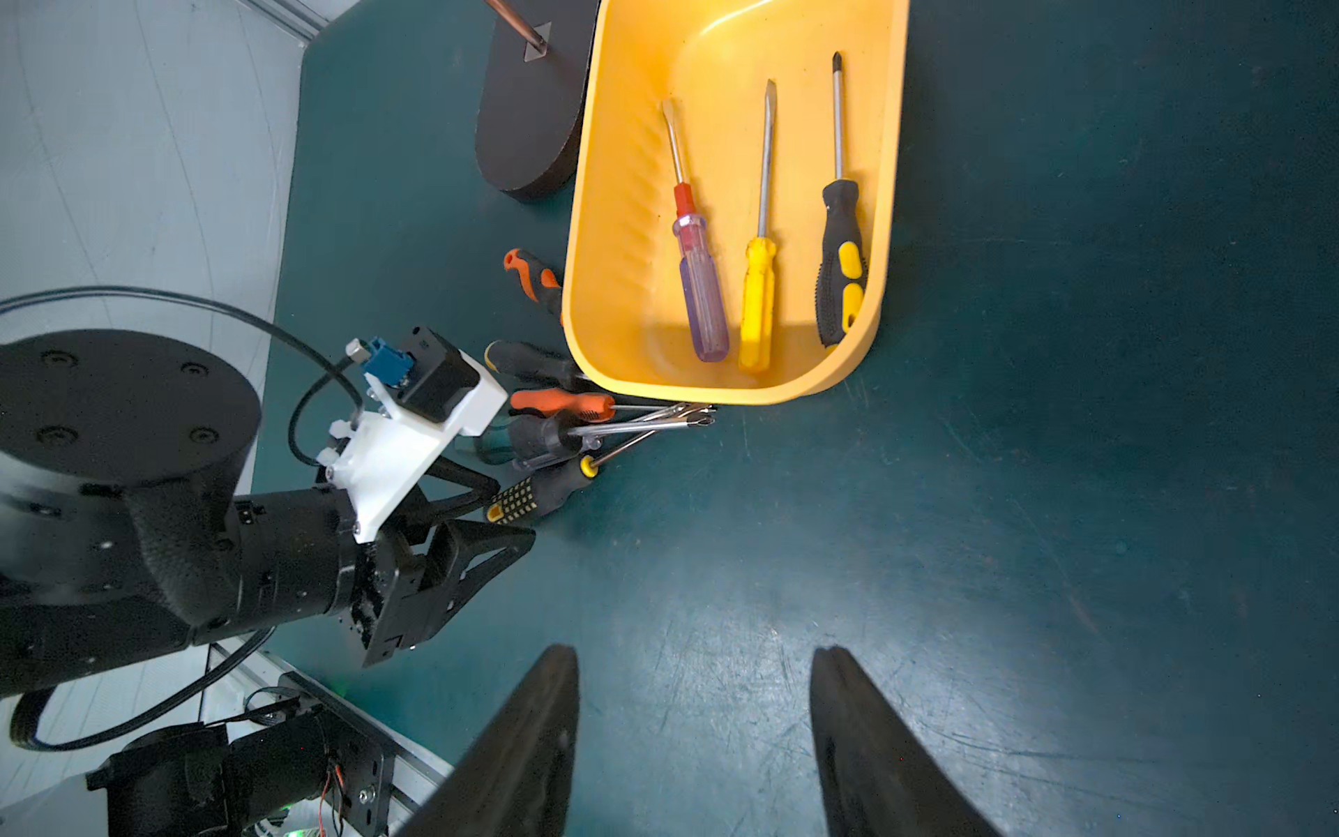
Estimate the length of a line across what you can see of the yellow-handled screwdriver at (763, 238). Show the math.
Actual size ≈ 16.6 cm
Opposite edges: (753, 373), (775, 84)
Size in the image = sqrt((775 - 753)^2 + (373 - 84)^2) = 290 px
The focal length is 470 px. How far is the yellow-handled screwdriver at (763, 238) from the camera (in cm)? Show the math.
Depth = focal length * actual size / size in the image = 470 * 16.6 / 290 = 26.9 cm
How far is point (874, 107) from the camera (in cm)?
25.2
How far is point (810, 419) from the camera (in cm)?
25.3
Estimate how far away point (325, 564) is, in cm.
21.7
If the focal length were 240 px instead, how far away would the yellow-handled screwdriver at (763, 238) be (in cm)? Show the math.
Depth = focal length * actual size / size in the image = 240 * 16.6 / 290 = 13.7 cm
